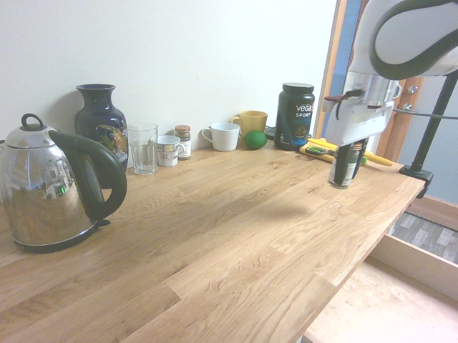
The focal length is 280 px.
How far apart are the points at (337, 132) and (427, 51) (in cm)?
17.9
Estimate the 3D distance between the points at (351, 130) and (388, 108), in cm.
14.0
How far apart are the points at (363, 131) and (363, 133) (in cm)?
0.3
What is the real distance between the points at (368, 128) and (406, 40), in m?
0.226
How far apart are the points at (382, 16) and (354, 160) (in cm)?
30.3
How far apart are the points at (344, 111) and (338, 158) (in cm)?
12.4
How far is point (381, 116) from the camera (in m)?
0.584
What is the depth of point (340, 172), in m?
0.593
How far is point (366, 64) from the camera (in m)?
0.493
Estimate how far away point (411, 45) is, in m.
0.358
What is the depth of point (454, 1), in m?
0.323
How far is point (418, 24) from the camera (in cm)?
34.9
